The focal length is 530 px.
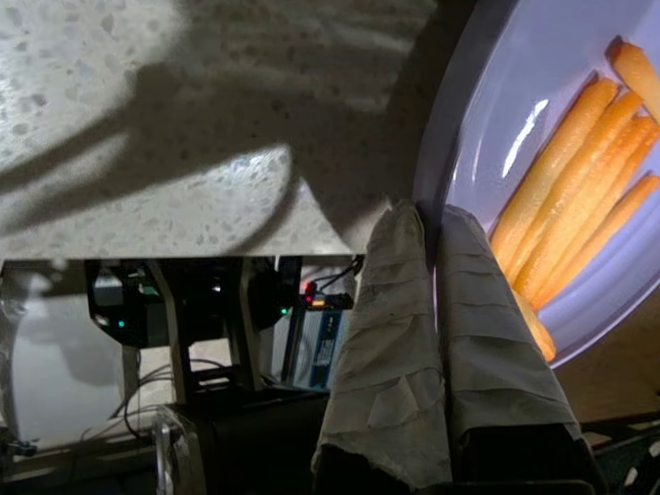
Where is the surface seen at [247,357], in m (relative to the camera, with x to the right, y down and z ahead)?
(-0.125, 0.170, 0.826)

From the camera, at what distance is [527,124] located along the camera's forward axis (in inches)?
6.80

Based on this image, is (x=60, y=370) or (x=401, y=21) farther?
(x=60, y=370)

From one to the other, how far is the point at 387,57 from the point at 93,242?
105 mm

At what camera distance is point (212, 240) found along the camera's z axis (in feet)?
0.574

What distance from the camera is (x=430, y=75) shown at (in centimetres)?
17.5

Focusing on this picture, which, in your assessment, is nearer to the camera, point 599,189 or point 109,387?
point 599,189

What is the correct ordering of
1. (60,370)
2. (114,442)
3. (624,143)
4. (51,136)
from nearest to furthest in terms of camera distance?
(51,136)
(624,143)
(60,370)
(114,442)

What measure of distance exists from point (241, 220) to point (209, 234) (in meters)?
0.011

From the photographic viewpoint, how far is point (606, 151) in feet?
0.606

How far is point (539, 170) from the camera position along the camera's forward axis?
18.0 centimetres

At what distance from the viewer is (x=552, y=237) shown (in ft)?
0.619

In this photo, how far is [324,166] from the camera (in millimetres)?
178

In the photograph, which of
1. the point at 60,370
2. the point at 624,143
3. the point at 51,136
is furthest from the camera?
the point at 60,370

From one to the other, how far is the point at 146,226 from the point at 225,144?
0.112ft

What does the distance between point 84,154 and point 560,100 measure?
0.150 m

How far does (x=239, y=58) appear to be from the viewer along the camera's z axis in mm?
152

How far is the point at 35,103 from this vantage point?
0.140 meters

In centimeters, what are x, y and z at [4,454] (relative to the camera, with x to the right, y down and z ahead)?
(-64.7, 41.6, 110.7)

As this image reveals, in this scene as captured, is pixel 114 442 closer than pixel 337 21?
No

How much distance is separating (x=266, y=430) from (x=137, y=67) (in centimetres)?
35.4

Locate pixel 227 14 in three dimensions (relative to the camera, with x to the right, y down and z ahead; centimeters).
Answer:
(-2.7, -6.3, 14.6)

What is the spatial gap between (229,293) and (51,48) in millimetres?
780
